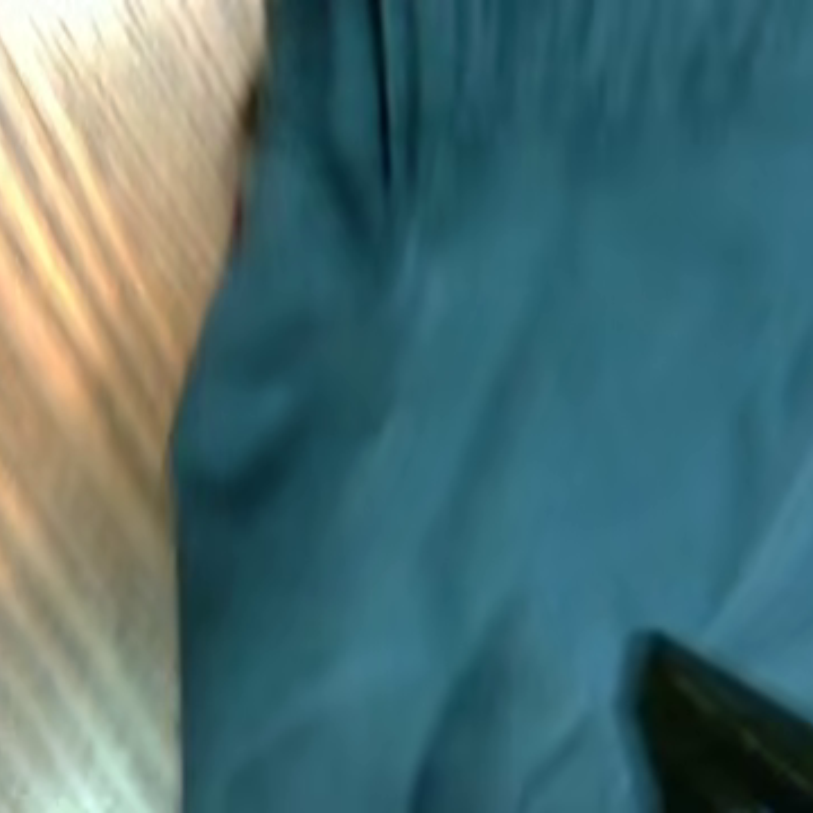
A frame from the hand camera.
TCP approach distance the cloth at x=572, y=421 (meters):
0.07
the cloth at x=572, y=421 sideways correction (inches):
right 2
